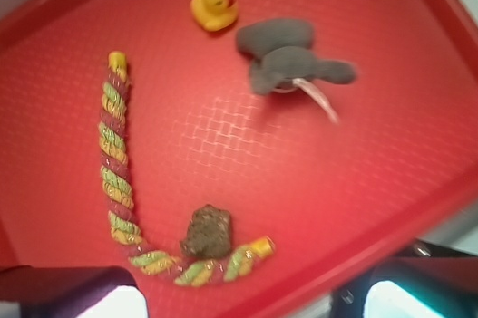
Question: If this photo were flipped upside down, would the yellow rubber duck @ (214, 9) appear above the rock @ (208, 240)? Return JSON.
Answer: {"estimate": "no"}

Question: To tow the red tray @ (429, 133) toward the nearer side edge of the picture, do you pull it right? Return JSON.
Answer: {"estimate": "yes"}

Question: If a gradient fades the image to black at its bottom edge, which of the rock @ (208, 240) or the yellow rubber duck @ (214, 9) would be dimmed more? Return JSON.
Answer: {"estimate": "the rock"}

